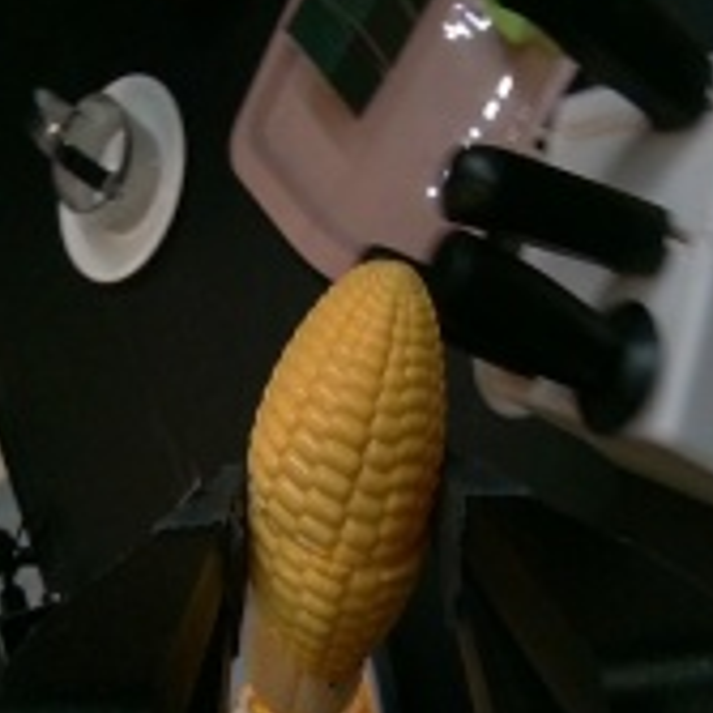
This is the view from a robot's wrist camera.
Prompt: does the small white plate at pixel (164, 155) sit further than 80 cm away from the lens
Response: Nope.

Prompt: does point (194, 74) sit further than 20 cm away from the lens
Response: Yep.

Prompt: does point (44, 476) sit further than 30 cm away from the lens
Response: Yep.

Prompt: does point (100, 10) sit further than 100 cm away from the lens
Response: Nope.

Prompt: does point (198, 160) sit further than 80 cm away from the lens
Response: Nope.

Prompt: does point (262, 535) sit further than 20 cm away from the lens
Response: Nope.

